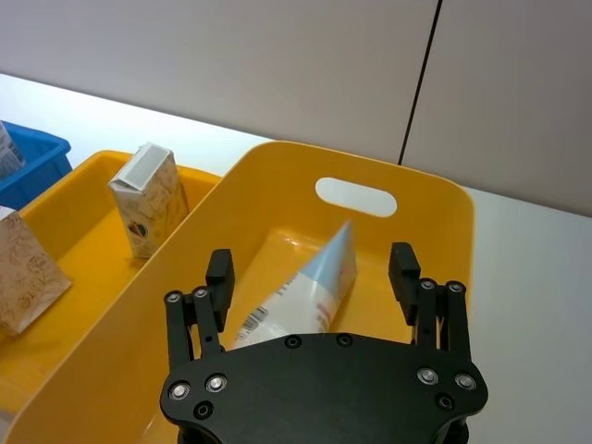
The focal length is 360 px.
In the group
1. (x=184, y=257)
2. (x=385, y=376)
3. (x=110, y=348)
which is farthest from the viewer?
(x=184, y=257)

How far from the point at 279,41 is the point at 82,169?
0.27 metres

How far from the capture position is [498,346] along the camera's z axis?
0.32 metres

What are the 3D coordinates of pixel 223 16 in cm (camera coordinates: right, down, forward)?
(-9.2, -25.5, 45.1)

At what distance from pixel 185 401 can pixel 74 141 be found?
21.92 inches

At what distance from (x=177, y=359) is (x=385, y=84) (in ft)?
1.30

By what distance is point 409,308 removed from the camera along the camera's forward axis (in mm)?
156

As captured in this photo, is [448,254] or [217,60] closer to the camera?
[448,254]

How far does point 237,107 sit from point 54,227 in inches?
11.57

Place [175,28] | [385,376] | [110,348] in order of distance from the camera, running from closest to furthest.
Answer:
[385,376], [110,348], [175,28]

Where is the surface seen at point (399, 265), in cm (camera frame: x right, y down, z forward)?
(4.8, 2.2, 17.2)

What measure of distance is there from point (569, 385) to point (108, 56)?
705 mm

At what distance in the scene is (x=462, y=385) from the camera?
0.11 metres

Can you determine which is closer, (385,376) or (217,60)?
(385,376)

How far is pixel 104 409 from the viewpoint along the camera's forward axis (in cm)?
22.6

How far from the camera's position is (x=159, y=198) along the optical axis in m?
0.34

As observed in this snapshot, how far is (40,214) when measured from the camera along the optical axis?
0.35 metres

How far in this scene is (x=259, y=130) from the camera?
0.56 metres

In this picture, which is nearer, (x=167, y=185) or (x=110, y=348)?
(x=110, y=348)

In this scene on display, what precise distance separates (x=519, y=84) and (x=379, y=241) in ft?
0.72

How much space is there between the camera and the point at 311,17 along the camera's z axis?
1.362 feet

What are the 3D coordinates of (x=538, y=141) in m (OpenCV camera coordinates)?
(0.272, -0.088, 0.406)

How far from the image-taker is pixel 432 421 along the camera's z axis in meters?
0.10
